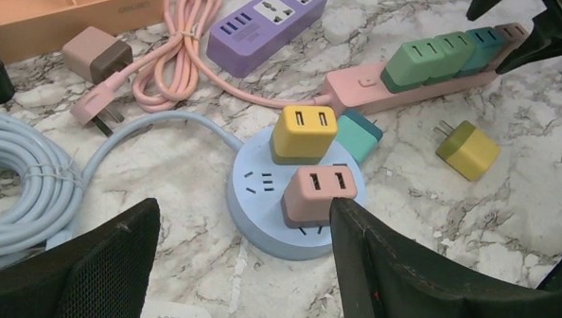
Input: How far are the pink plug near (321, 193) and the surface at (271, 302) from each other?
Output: That's roughly 3.7 inches.
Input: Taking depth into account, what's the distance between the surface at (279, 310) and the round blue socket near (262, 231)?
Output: They're about 2.3 inches apart.
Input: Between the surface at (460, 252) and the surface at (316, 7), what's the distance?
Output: Estimated: 11.3 inches.
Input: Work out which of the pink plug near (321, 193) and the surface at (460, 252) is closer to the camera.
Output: That's the pink plug near (321, 193).
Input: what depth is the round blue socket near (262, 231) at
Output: The camera is 11.6 inches from the round blue socket near (262, 231).
